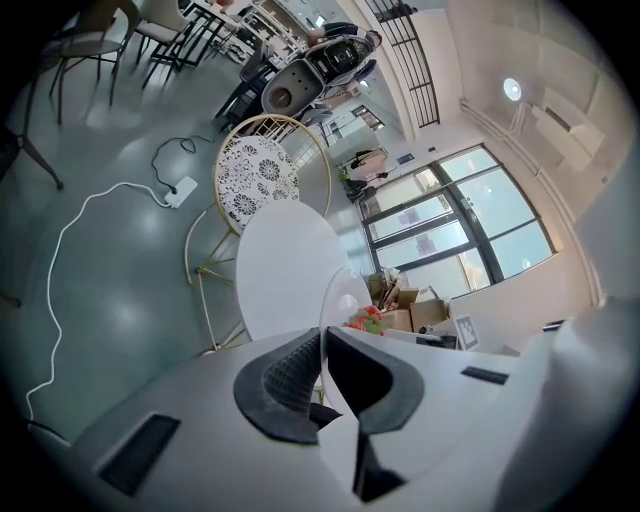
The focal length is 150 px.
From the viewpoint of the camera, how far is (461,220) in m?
2.692

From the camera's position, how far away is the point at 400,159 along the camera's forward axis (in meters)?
3.547

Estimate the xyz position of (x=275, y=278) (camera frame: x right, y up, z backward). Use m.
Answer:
(-0.085, -0.045, -0.271)

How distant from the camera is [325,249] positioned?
0.472m

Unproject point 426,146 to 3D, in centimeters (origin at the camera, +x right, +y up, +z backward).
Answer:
(293.9, 303.0, -321.5)

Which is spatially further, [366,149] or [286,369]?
[366,149]

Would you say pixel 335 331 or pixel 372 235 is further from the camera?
pixel 372 235

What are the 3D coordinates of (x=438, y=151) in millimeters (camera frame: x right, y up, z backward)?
(3157, 2784, -3021)

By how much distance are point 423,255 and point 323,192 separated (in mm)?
2598

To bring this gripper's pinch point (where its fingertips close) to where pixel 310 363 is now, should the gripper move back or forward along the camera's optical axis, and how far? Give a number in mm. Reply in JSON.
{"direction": "back", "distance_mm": 22}

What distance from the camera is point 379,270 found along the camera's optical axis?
3535mm

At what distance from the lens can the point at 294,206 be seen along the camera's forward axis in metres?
0.404

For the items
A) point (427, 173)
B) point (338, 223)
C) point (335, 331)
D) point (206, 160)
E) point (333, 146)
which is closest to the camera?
point (335, 331)

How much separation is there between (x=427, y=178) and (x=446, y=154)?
3.346 feet

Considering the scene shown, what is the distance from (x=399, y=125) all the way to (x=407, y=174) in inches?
63.79

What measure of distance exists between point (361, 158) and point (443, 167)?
2289 millimetres

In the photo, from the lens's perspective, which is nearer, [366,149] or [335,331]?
[335,331]

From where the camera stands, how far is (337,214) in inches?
116.12

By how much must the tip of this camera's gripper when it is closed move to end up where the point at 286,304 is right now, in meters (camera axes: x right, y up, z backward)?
(-0.074, -0.041, -0.163)

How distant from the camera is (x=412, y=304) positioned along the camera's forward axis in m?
2.277

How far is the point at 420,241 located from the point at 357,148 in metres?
3.080

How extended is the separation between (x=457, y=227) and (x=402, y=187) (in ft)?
5.805

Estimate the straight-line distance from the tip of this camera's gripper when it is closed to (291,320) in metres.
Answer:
0.185

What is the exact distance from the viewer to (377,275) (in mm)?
2924

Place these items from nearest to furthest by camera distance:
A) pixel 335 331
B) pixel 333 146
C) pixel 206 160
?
1. pixel 335 331
2. pixel 206 160
3. pixel 333 146

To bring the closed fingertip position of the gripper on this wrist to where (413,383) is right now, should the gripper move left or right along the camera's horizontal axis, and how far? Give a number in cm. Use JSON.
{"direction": "right", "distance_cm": 2.6}

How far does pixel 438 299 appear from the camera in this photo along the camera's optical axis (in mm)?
2060
